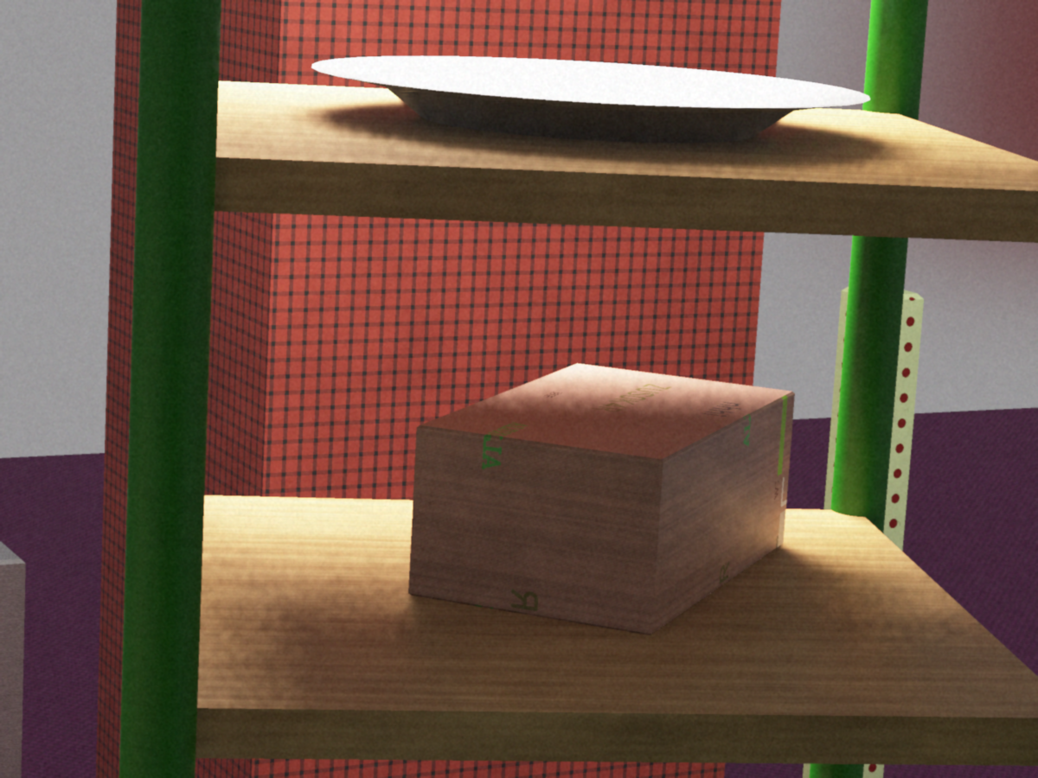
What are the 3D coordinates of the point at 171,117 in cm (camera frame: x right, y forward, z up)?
(-9.0, 68.5, 7.0)

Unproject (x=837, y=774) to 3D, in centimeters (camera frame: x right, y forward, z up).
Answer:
(12.3, 101.7, -14.8)

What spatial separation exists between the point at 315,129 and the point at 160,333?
0.385 ft

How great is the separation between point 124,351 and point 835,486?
4.320ft

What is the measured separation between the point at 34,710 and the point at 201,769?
169.3 cm

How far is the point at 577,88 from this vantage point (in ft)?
2.990

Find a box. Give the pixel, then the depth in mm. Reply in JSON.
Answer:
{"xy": [599, 495], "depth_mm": 822}

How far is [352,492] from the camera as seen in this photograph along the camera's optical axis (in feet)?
6.557

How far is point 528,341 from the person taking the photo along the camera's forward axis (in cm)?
204.2

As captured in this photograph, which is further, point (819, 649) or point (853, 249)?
point (853, 249)

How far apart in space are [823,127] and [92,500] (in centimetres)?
418.7

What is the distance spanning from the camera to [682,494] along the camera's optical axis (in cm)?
83.3

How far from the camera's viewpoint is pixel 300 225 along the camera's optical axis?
1937 mm

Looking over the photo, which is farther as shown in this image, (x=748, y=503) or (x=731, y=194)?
(x=748, y=503)

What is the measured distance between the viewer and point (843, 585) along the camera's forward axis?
897mm

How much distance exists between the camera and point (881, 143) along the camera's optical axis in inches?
33.45

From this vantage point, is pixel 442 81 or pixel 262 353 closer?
pixel 442 81

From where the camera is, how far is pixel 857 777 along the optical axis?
1021 millimetres
